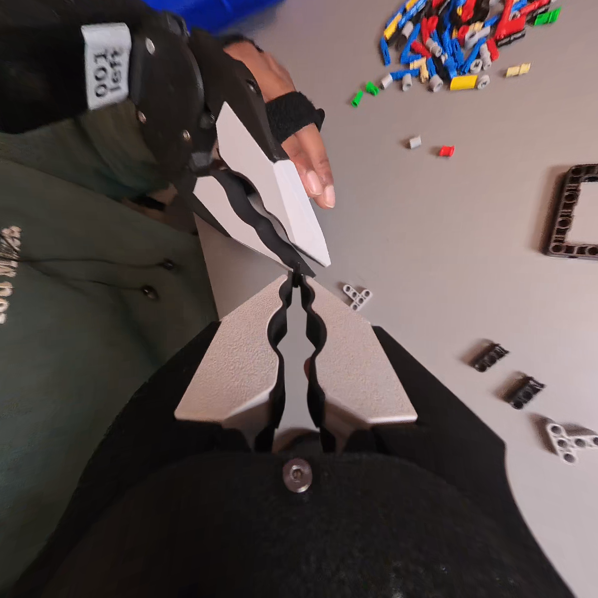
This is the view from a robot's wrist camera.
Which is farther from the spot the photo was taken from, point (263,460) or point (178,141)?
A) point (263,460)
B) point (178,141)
B
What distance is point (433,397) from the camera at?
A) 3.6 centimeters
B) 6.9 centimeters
B
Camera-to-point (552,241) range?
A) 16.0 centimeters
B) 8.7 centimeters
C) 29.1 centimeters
A
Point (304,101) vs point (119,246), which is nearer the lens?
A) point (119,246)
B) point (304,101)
B
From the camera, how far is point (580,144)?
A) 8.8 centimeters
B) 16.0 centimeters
B
